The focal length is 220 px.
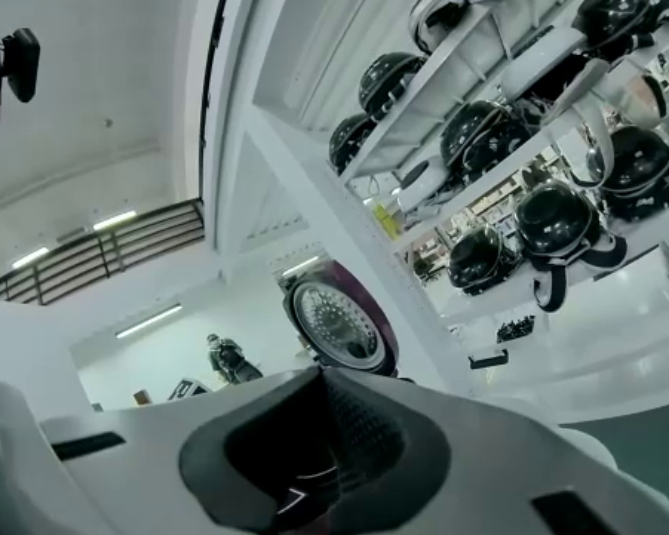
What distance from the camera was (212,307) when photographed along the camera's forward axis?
402.0 centimetres

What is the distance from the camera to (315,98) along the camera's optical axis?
1751 millimetres

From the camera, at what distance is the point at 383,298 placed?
3.550ft

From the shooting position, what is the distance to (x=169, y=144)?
376.5cm

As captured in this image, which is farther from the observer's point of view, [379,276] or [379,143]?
[379,276]

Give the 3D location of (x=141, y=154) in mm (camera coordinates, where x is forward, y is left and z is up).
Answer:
(3692, 4281, 2515)

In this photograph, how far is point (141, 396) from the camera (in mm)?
1990

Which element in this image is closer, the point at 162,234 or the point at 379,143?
the point at 379,143

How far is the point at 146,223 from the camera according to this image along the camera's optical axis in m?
2.865

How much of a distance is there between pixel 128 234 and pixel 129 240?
11.1 centimetres

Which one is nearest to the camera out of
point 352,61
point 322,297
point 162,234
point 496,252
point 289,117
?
point 322,297

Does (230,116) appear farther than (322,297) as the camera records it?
Yes

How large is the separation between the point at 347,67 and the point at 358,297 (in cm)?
217.0

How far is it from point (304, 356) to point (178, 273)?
9.479 feet

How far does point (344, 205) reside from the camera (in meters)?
1.136

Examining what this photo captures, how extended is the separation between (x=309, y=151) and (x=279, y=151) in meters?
0.173

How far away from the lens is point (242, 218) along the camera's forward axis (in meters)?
2.519

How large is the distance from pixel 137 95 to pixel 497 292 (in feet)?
18.026

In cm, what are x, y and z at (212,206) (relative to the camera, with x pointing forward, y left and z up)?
(233.8, 140.3, 70.3)

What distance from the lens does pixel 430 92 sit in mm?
745

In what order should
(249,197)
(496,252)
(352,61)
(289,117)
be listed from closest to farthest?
(496,252), (289,117), (352,61), (249,197)

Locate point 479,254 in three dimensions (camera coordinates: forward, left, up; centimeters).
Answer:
(97.4, -69.1, 6.0)

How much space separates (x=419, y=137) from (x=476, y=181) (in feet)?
2.276
